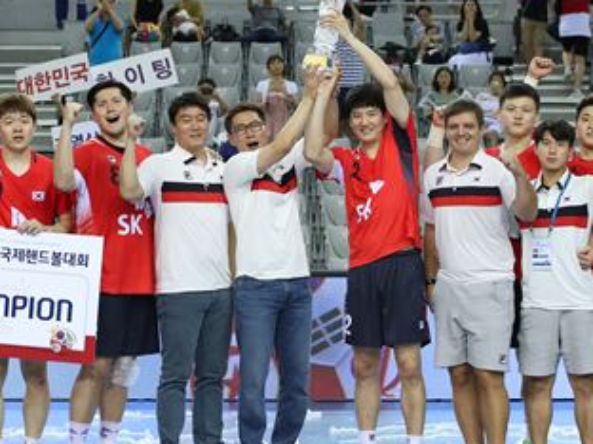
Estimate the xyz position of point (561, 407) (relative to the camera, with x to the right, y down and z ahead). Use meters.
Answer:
(2.34, 1.63, 17.68)

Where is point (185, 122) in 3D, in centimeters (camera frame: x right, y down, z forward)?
(-67, -60, 1218)

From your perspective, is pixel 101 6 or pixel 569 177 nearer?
pixel 569 177

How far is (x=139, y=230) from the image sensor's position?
39.8 ft

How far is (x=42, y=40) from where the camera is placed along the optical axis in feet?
86.8

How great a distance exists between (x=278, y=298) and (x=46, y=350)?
4.60 ft

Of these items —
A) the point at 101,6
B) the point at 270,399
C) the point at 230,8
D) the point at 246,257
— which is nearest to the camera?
the point at 246,257

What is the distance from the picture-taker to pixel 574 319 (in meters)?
11.8

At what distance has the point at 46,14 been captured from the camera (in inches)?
1083

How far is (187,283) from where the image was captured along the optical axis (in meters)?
11.9

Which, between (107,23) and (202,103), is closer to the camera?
(202,103)

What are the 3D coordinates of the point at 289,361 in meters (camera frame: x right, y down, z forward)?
(-0.04, 0.84, 12.11)

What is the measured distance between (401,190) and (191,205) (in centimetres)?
126

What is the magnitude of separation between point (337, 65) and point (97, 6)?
12698 millimetres

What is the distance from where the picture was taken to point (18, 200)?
12.1 m

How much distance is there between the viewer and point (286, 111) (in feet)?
66.9

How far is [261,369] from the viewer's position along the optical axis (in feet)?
39.4

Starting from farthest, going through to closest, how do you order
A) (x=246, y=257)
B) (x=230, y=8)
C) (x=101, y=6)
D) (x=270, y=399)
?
(x=230, y=8), (x=101, y=6), (x=270, y=399), (x=246, y=257)

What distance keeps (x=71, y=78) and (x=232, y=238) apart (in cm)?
224

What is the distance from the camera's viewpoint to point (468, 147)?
11960 mm

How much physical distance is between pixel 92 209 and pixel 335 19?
1.86 m

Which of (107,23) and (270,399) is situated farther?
(107,23)

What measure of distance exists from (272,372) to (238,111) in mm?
5586
